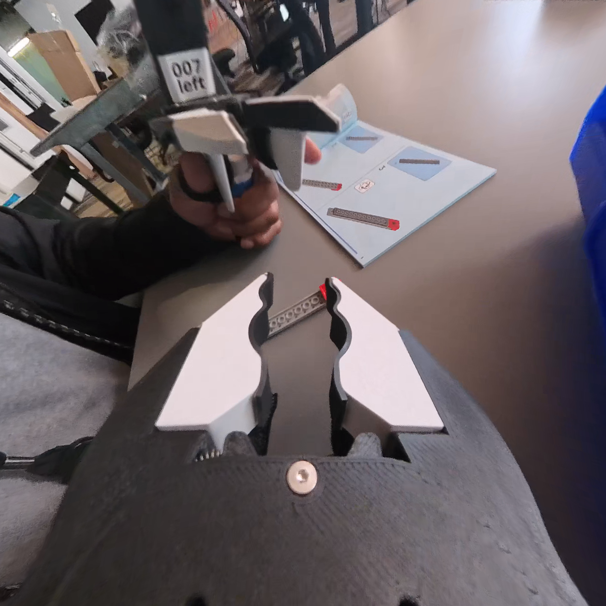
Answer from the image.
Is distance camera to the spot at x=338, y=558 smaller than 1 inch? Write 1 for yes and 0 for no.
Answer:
0
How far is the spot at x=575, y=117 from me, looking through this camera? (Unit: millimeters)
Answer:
193 millimeters
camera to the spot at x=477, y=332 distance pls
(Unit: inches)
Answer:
5.9 inches
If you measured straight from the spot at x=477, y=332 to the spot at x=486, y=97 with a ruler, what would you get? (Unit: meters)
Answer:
0.248 meters
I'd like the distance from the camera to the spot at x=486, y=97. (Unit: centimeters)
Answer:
24.5 centimeters
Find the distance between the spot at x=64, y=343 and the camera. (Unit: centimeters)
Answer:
25.7 centimeters
